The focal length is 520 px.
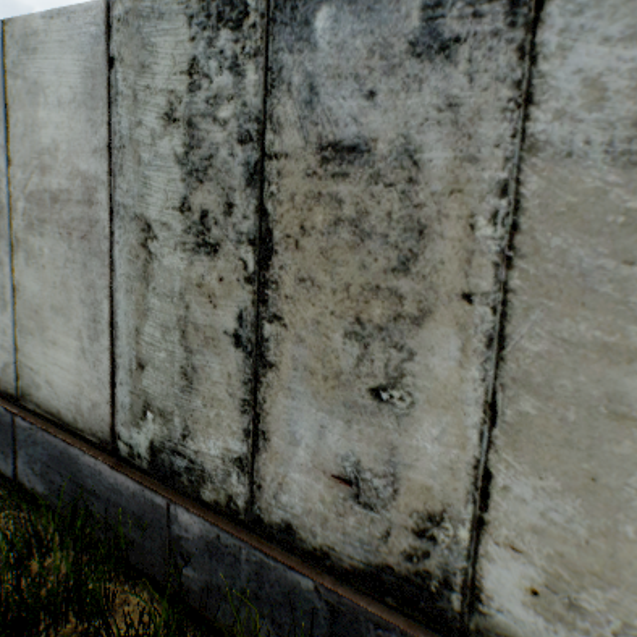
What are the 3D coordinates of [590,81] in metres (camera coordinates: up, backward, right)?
(0.82, -1.67, 0.94)

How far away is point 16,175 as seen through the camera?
3.79m

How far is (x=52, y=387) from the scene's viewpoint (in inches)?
158

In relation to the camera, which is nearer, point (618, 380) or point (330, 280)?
point (618, 380)

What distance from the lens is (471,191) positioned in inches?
78.0

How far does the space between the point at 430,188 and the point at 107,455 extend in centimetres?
295

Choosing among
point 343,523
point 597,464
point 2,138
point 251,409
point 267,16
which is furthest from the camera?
point 2,138

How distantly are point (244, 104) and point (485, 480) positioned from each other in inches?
81.1

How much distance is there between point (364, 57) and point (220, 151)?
93cm

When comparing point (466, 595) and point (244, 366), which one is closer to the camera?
point (466, 595)

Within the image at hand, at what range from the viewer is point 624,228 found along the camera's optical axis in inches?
67.9

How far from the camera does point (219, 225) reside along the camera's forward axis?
276 cm

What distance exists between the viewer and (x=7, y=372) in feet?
14.4

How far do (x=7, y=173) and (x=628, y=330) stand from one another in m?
4.16

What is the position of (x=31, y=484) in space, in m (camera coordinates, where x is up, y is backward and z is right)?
(-1.29, -4.38, -2.28)

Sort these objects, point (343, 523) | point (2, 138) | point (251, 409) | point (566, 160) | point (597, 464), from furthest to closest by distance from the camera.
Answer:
point (2, 138), point (251, 409), point (343, 523), point (597, 464), point (566, 160)

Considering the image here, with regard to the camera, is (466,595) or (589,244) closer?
(589,244)

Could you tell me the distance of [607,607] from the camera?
2.05 metres

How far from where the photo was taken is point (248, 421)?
9.60 ft

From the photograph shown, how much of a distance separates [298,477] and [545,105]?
2.10 metres

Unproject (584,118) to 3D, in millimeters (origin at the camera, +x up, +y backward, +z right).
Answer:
(697, -1709, 928)

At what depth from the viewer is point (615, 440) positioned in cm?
190

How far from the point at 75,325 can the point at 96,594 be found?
1660mm
